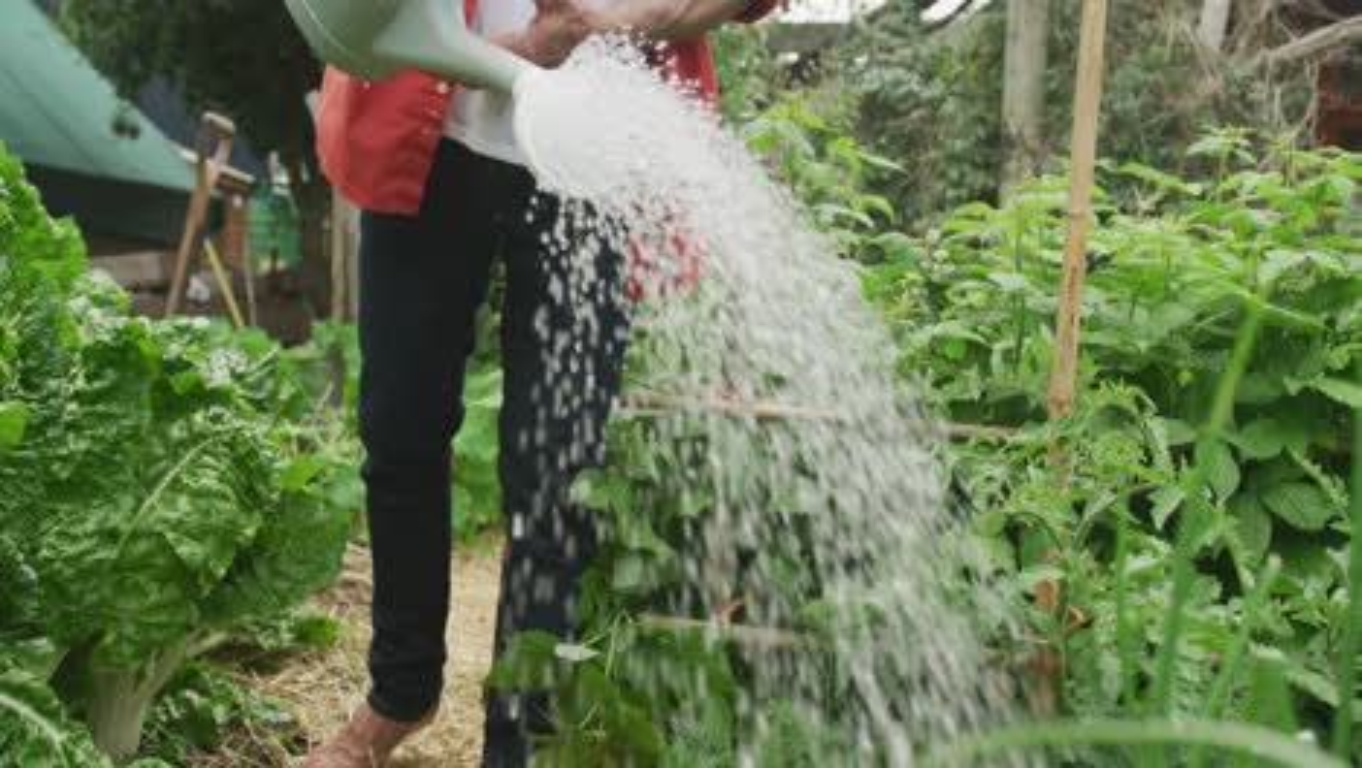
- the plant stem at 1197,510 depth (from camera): 2.1 meters
